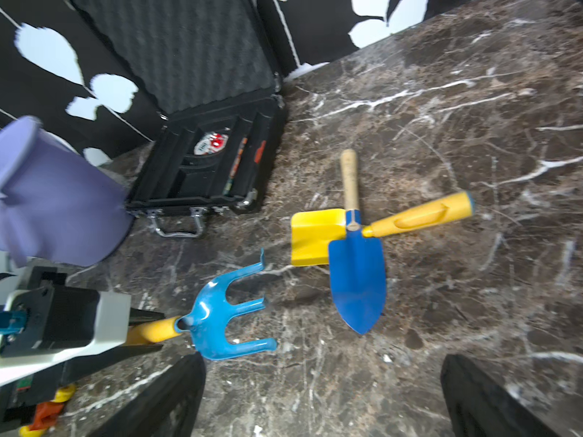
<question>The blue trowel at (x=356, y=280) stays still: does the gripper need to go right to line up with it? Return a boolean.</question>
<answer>True</answer>
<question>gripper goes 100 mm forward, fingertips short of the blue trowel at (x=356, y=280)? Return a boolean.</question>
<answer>True</answer>
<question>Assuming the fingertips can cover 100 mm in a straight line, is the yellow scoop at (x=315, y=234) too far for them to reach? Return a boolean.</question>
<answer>True</answer>
